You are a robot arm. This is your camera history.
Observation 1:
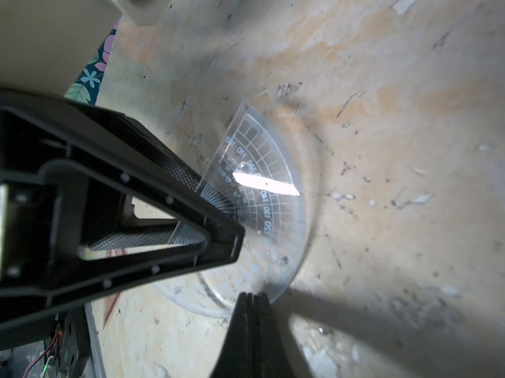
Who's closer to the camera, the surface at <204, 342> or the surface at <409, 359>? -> the surface at <409, 359>
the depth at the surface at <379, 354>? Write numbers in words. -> seven centimetres
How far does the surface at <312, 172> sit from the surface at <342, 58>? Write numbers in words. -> five centimetres
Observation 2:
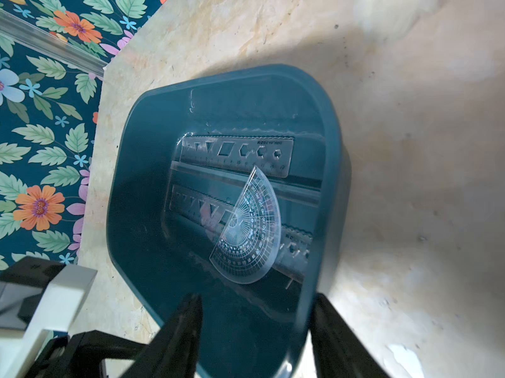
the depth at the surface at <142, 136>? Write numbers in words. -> twenty-four centimetres
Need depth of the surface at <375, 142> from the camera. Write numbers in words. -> fourteen centimetres
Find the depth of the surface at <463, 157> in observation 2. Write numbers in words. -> eleven centimetres
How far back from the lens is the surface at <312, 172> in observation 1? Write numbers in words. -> nine centimetres
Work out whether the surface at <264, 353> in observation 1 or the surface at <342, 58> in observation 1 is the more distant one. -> the surface at <342, 58> in observation 1
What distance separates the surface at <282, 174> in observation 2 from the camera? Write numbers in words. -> seventeen centimetres
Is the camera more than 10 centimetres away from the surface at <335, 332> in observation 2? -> nope
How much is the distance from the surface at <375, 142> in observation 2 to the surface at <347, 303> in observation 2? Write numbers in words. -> ten centimetres
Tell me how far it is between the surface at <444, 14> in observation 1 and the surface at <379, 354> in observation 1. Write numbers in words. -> ten centimetres
